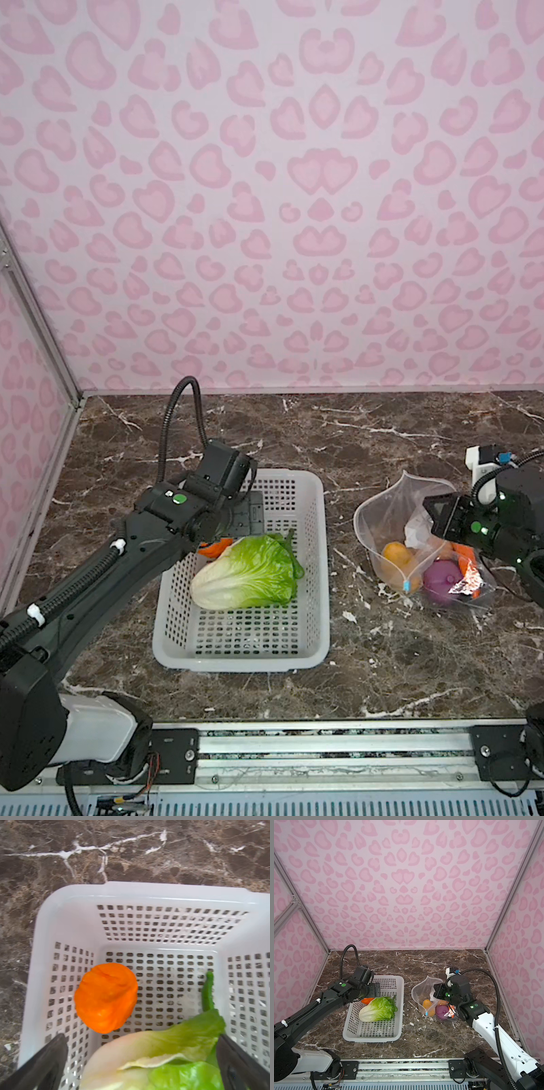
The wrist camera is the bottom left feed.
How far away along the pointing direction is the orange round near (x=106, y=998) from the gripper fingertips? 66 mm
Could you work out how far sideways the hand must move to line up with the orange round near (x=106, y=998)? 33 mm left
